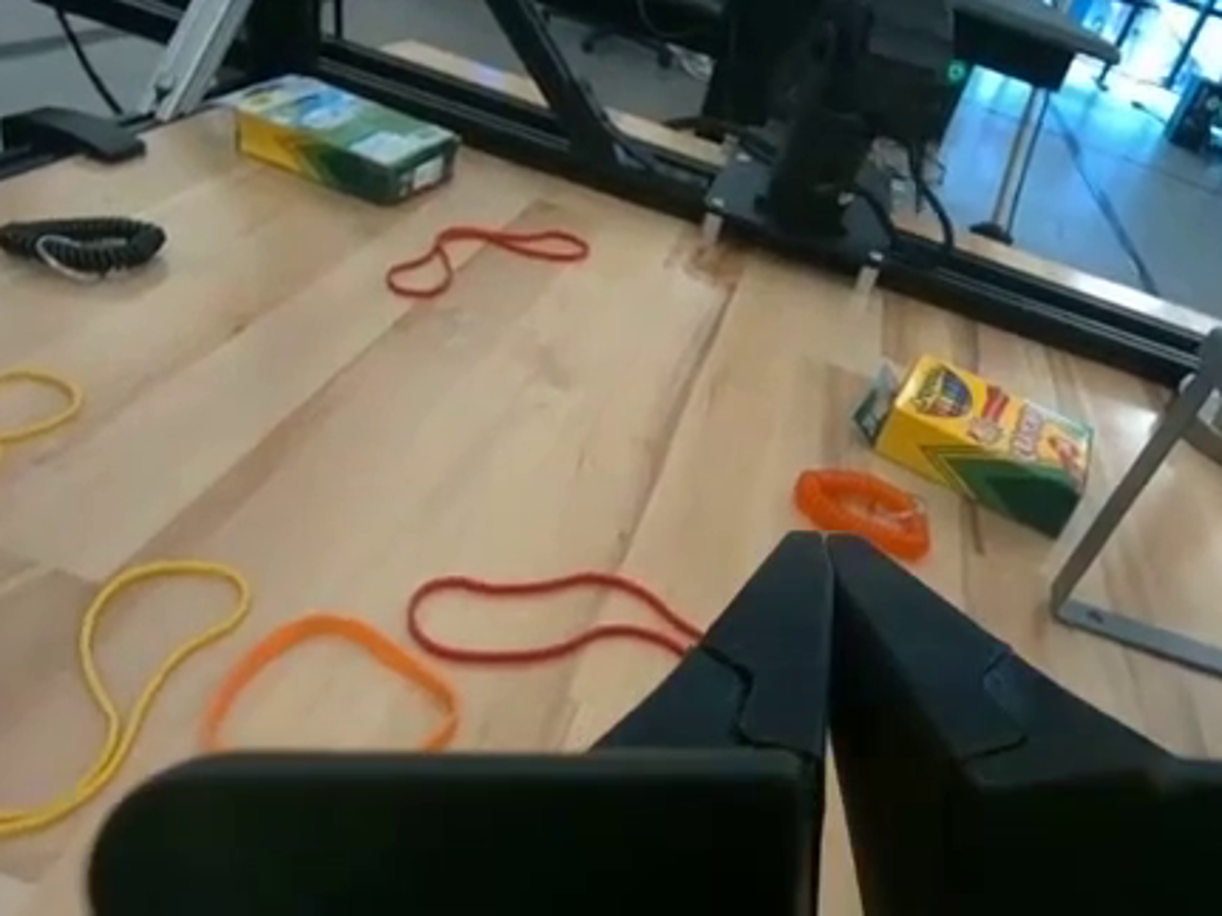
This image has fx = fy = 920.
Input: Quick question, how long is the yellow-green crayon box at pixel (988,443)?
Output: 4.5 inches
